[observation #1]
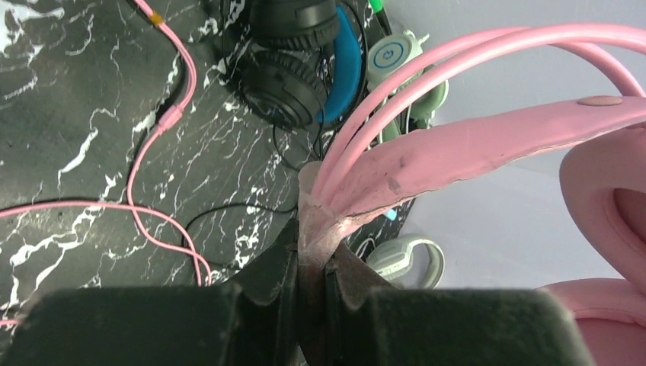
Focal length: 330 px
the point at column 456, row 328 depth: 3.1 cm
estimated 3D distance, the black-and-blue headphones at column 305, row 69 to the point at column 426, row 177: 28.7 cm
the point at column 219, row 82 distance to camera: 38.5 cm
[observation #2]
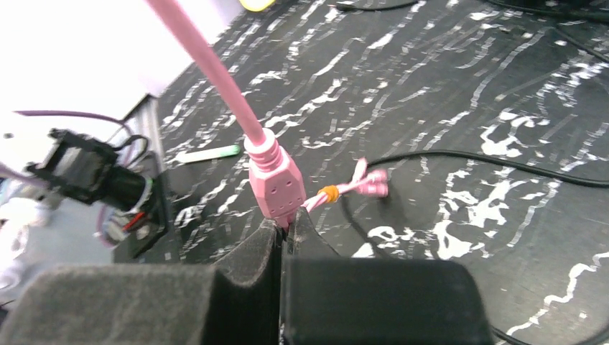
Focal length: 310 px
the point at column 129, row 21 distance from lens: 58.6 cm
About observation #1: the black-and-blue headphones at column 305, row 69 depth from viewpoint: 35.6 cm
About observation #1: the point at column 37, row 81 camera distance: 26.6 cm
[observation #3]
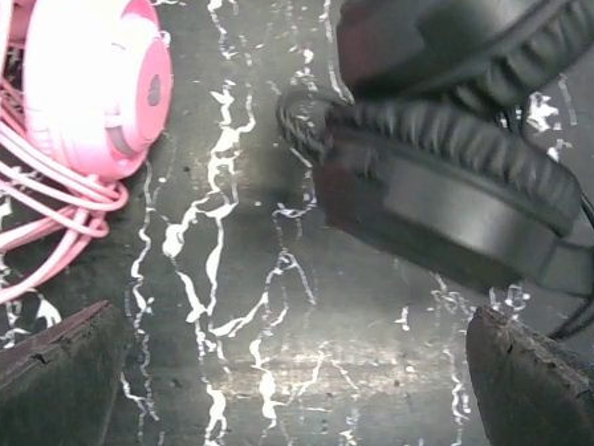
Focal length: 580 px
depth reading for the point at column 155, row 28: 30.1 cm
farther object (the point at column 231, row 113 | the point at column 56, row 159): the point at column 231, row 113
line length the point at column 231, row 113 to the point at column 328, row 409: 20.3 cm
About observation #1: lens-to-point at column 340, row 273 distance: 8.4 cm
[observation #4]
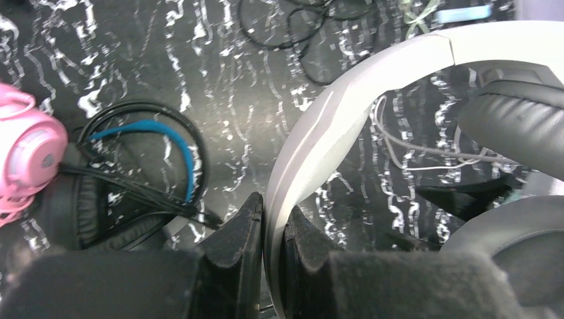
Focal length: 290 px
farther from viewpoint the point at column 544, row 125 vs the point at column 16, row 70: the point at column 16, row 70
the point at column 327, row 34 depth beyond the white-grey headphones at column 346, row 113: 39.4 cm
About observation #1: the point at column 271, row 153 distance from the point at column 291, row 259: 39.4 cm
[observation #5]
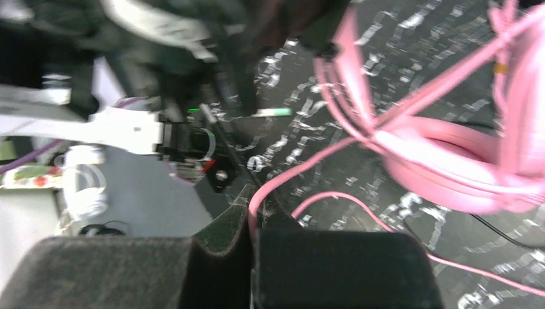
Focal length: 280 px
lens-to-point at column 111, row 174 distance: 73.1 cm
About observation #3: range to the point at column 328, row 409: 37.6 cm
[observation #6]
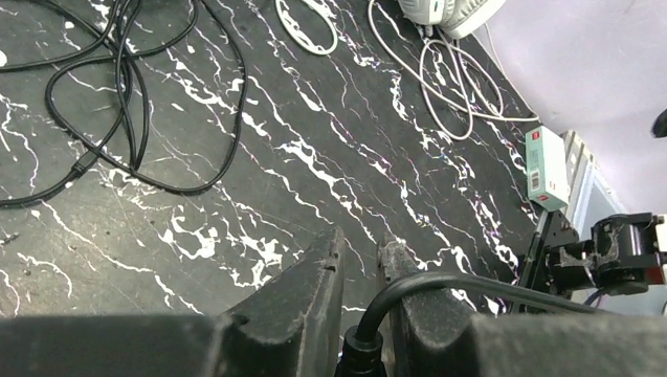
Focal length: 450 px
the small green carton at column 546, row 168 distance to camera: 62.6 cm
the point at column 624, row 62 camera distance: 64.3 cm
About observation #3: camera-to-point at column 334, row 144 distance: 20.4 cm
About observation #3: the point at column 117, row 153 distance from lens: 29.1 cm
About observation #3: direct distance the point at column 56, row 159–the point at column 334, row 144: 14.7 cm
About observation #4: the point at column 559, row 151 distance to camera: 9.4 cm
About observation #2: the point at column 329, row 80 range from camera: 37.9 cm
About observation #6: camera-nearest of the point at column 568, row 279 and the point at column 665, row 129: the point at column 665, row 129
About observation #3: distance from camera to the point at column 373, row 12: 19.3 cm
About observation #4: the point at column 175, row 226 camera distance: 37.7 cm
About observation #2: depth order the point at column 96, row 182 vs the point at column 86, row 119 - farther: the point at column 86, row 119
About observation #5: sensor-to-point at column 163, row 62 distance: 9.8 cm
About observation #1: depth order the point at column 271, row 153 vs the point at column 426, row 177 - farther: the point at column 271, row 153
